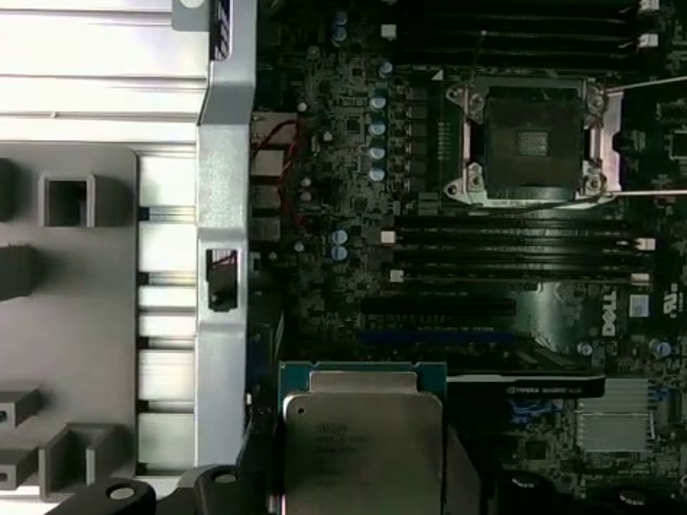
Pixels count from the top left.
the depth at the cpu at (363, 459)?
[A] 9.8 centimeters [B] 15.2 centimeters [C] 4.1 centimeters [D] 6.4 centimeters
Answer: [B]
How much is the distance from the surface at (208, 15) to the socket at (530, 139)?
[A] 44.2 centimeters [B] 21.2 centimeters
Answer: [B]
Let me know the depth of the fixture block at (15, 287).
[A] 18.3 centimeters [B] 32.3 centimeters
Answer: [B]
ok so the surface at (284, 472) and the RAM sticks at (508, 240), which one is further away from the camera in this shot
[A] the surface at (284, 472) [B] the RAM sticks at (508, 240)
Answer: [B]
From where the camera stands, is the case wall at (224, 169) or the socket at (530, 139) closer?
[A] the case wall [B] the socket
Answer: [A]
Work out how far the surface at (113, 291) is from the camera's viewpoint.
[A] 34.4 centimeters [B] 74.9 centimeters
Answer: [A]
